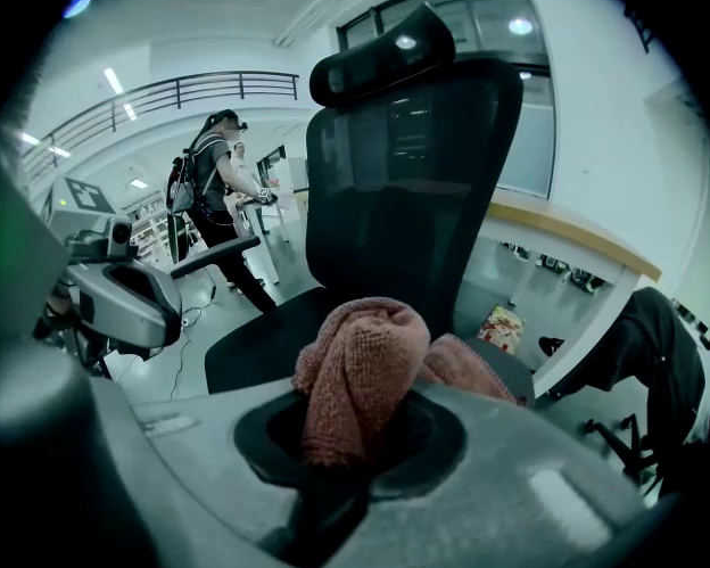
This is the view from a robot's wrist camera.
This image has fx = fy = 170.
As the crow flies, the cloth at <364, 367> to the spot at <422, 280> is 0.254 m.
Of the cloth at <364, 367> and the spot at <311, 187>, the camera is closer to the cloth at <364, 367>.
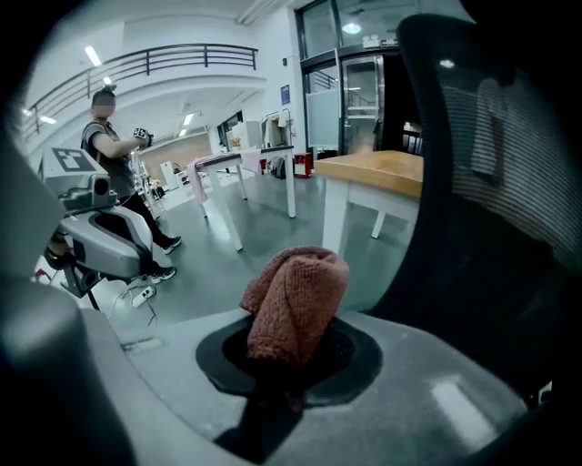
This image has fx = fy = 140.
As the crow flies, the spot at <287, 278> to the red-brown cloth at <295, 305> is 0.016 m.
Of the spot at <372, 211> and the red-brown cloth at <295, 305>, the camera is closer to the red-brown cloth at <295, 305>.
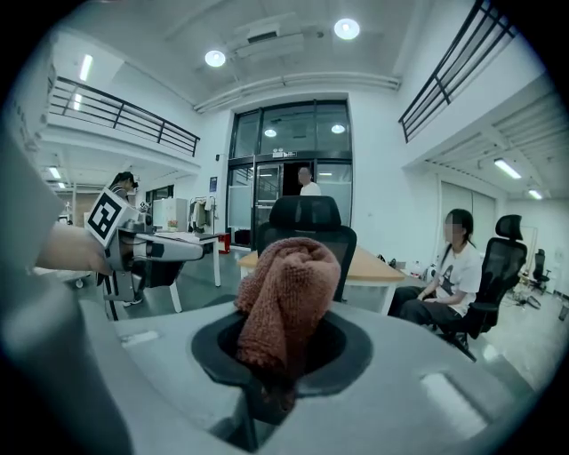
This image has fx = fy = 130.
As the crow flies, the spot at <348, 216> to the spot at <389, 131> is 2.345 m.
Of the cloth at <286, 298> and the spot at <389, 131>, the camera is closer to the cloth at <286, 298>.
